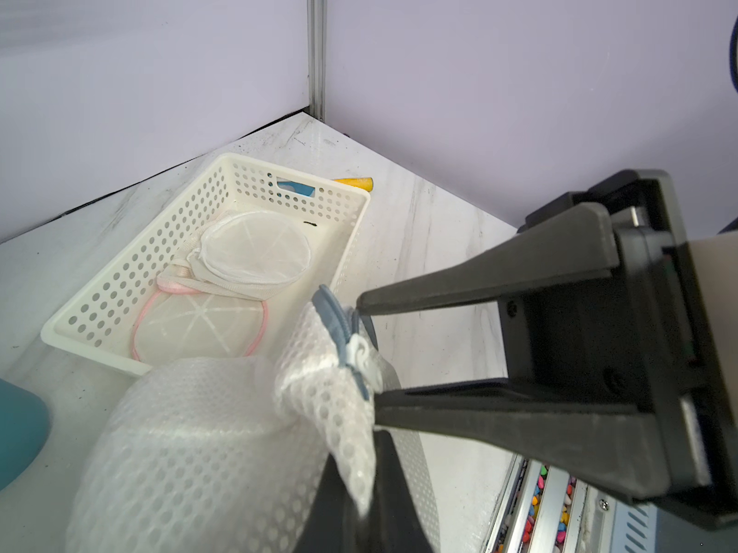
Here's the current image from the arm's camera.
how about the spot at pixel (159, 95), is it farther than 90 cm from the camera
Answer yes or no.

No

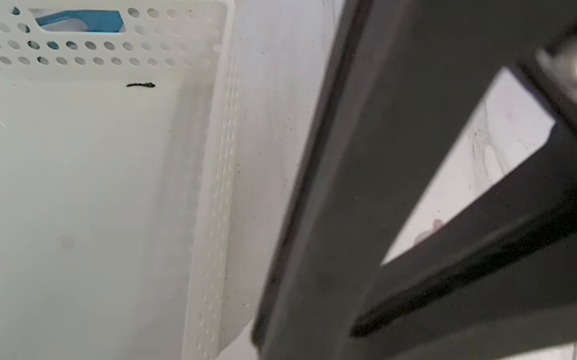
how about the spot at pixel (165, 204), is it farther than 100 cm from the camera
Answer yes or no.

No

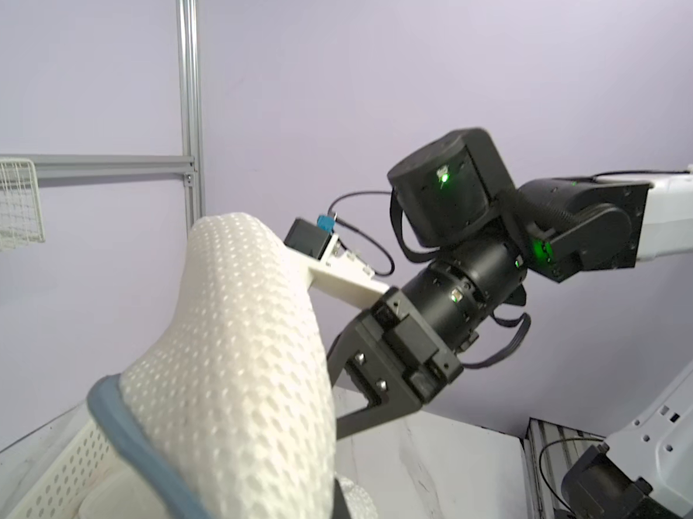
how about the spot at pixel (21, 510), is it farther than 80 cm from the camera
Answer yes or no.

No

